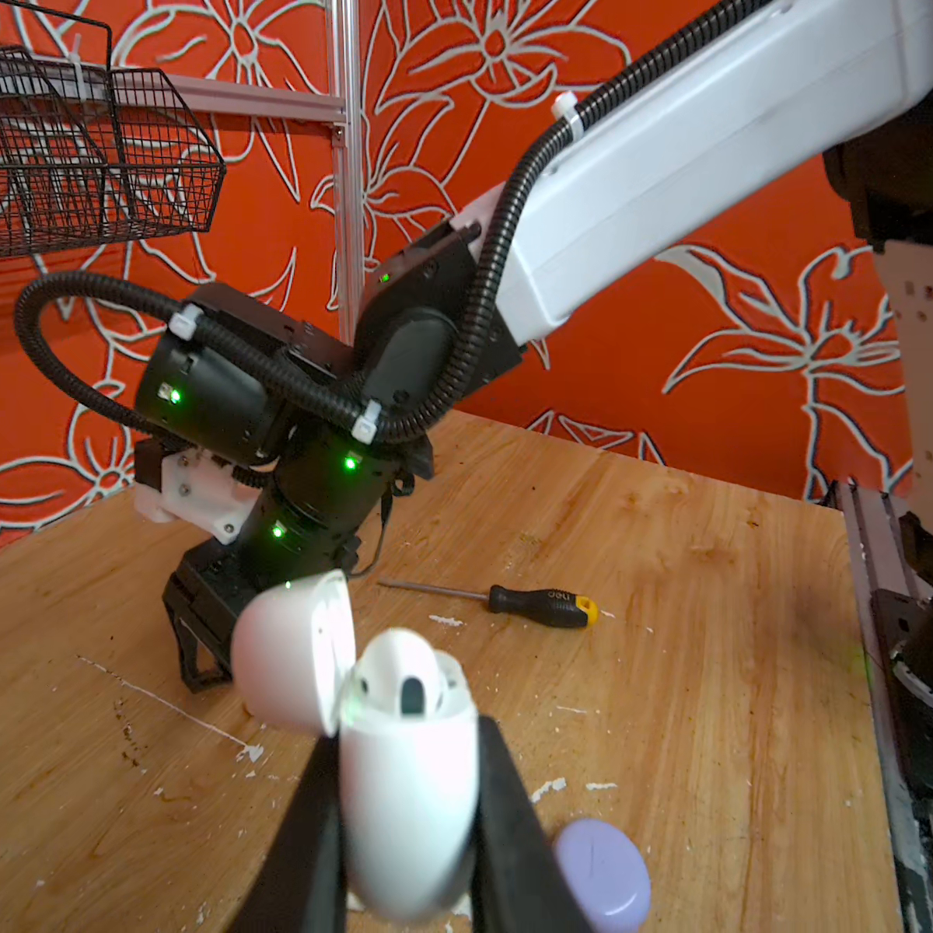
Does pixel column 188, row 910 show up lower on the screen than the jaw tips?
Yes
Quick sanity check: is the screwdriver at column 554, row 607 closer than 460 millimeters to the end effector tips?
Yes
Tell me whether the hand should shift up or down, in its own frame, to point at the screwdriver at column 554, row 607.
Down
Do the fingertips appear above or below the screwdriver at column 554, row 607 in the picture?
Below
